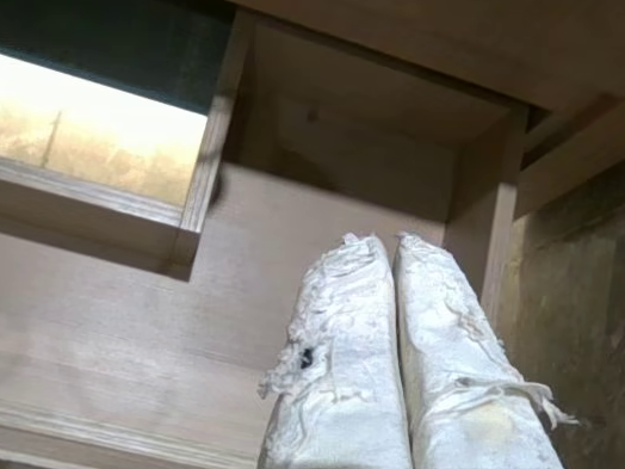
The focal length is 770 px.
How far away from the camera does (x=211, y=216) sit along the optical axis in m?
0.75

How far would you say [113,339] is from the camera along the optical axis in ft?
2.25

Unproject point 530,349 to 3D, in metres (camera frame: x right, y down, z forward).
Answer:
(0.195, 0.103, 0.681)

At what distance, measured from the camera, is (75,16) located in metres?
0.78

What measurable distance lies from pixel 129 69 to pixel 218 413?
0.35 m

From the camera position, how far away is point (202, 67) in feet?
2.60

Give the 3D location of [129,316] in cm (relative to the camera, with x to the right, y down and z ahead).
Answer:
(-16.6, 7.5, 69.7)

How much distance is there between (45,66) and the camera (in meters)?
0.76

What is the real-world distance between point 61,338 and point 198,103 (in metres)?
0.26

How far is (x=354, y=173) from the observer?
80.1 centimetres

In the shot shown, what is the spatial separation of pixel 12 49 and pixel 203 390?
37.2 centimetres

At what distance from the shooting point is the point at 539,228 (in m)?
0.70

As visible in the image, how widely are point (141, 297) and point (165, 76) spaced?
0.742ft

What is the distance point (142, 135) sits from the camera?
0.76 metres

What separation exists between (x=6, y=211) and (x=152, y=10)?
25.7 cm

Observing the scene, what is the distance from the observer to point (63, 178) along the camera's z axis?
620 millimetres

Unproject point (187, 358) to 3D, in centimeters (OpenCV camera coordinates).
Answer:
(-11.4, 11.4, 69.9)

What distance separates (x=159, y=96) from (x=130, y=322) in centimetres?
23.0
